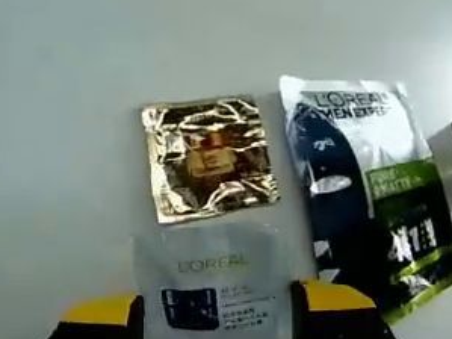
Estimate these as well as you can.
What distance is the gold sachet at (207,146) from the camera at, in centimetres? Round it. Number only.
17
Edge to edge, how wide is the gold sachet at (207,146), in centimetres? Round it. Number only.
6
